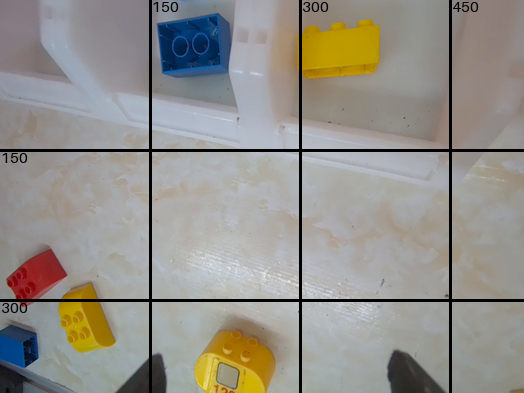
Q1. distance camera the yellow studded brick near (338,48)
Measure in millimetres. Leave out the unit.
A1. 177

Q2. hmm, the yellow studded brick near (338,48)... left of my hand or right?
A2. right

